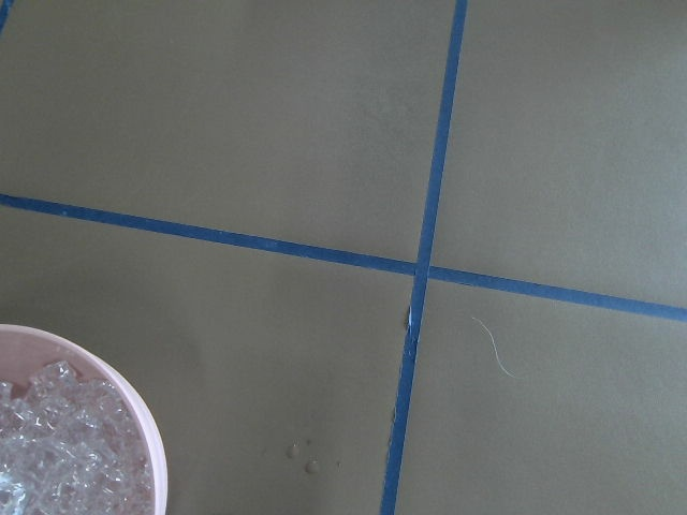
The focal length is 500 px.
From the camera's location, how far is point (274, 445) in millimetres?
358

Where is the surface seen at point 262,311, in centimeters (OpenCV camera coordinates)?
(-6.3, 4.3, 38.0)

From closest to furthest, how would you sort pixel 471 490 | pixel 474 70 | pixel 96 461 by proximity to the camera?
pixel 96 461
pixel 471 490
pixel 474 70

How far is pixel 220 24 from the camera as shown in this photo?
43.8 centimetres

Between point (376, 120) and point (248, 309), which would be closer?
point (248, 309)

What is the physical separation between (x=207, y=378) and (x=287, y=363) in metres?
0.06

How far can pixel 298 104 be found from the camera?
0.42m

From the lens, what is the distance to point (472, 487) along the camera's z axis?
1.154 feet

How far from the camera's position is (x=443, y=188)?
402 millimetres

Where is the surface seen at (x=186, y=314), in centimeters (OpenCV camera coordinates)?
(-12.1, 4.5, 37.9)

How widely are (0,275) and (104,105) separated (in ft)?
0.53

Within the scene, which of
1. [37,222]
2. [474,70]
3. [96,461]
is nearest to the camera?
[96,461]

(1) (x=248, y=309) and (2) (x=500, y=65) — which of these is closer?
(1) (x=248, y=309)

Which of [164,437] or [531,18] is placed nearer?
[164,437]

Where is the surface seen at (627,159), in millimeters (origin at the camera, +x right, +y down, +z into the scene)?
(233, -80, 408)

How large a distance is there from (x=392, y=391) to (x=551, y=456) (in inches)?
4.81

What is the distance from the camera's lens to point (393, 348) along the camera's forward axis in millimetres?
374

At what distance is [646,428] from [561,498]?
82 millimetres

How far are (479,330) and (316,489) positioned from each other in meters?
0.17

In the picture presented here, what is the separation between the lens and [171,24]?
1.438ft

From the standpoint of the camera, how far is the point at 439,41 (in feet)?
1.42

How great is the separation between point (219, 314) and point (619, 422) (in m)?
0.31

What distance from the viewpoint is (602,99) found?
421mm
